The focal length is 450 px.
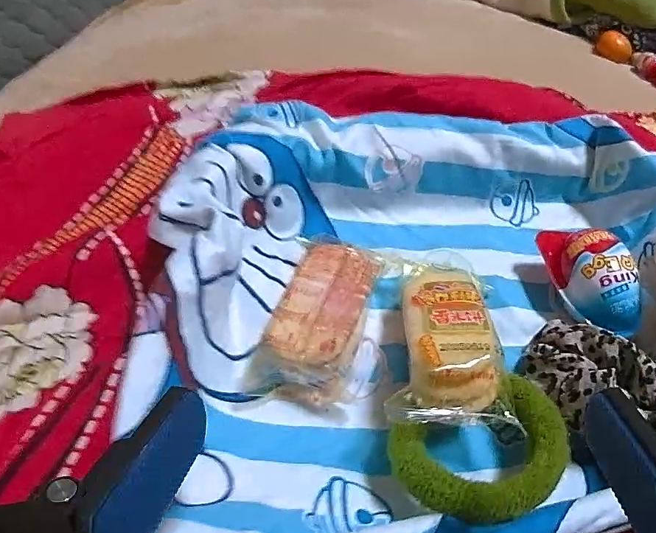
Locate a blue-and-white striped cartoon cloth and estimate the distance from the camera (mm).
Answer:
[333,189], 283 mm

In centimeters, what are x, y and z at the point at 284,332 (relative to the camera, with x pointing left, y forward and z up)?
(1.9, 20.0, -2.9)

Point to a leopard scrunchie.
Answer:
[628,377]

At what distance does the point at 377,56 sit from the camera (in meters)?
0.497

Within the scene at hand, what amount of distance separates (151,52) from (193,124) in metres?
0.261

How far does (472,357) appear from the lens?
0.169 metres

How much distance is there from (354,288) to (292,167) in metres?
0.096

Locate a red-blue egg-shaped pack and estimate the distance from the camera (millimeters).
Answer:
(595, 281), 203 millimeters

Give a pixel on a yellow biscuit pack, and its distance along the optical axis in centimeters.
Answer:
[455, 344], 17.4 centimeters

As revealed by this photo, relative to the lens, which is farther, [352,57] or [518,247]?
[352,57]

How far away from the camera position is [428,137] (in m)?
0.277

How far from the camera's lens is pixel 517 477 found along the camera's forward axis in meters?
0.146

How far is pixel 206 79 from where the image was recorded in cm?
42.0

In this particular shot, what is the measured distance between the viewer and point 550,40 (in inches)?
24.52

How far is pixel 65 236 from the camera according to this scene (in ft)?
0.853

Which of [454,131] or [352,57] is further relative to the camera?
[352,57]

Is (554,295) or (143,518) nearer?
(143,518)

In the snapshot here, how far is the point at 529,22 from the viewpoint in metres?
0.698

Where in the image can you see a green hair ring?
(480,466)

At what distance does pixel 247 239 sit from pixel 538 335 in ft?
0.565

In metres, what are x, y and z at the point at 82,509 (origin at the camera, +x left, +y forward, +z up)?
(0.045, 0.064, -0.042)

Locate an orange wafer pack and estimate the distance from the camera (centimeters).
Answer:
(318, 318), 20.7 centimeters

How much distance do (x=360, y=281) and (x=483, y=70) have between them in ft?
1.301
